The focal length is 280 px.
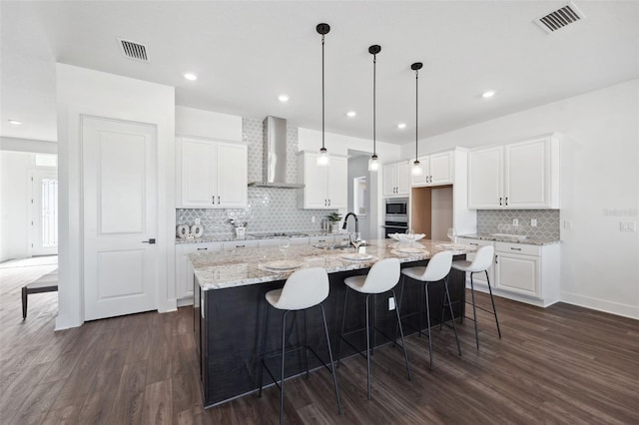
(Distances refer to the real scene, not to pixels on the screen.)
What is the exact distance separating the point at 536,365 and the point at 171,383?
2.93 metres

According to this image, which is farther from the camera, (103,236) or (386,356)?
(103,236)

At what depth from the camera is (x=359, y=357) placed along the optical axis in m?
2.44

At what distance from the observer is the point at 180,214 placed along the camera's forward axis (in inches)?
163

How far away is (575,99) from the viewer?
3795 mm

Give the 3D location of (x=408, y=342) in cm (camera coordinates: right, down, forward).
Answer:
(88, 128, 271)

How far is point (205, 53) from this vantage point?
278 centimetres

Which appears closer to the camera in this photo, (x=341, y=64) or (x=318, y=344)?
(x=318, y=344)

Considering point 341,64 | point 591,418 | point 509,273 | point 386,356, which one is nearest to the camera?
point 591,418

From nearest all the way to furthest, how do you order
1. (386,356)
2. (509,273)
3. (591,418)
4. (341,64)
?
(591,418), (386,356), (341,64), (509,273)

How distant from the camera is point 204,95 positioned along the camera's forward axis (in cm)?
377

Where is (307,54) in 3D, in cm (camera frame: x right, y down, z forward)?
(-13, -160, 279)

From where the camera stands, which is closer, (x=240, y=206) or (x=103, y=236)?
(x=103, y=236)

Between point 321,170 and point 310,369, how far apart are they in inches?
139

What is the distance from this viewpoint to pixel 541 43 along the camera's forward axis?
256 centimetres

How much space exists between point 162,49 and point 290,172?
9.03 feet

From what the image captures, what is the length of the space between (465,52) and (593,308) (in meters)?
3.69

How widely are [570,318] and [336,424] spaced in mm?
3354

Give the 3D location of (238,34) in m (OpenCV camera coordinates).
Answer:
(-0.73, -1.61, 2.49)

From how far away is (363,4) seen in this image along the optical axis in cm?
210

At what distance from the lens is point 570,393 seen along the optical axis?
77.1 inches

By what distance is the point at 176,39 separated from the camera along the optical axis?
2.55 m

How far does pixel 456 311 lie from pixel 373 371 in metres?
1.54
